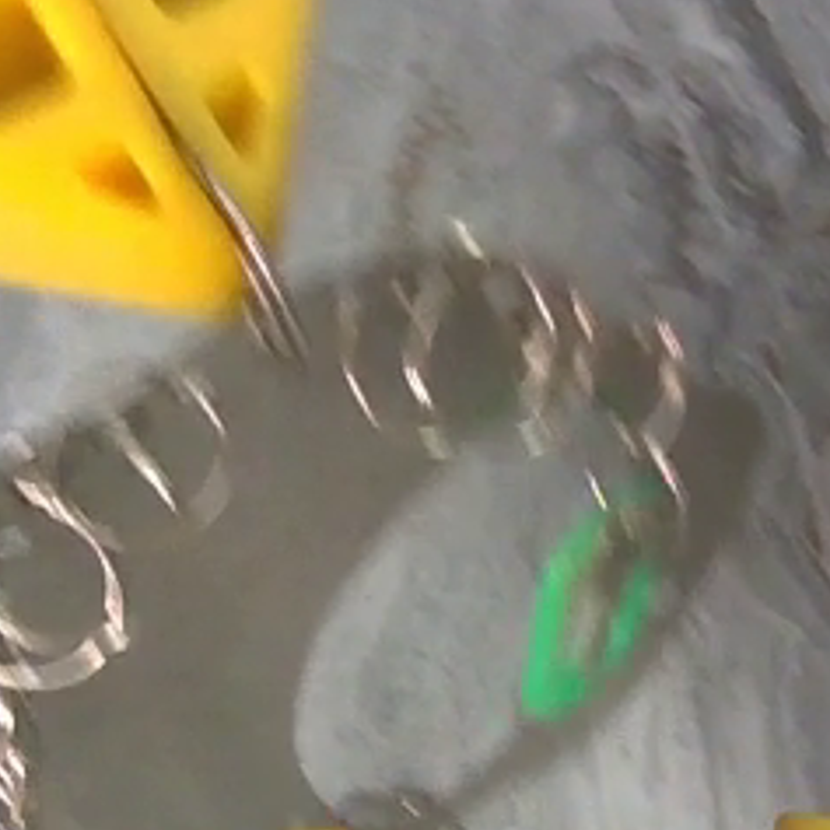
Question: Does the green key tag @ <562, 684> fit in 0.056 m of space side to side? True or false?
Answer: true

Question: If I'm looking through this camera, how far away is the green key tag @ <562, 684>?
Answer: ~11.8 in

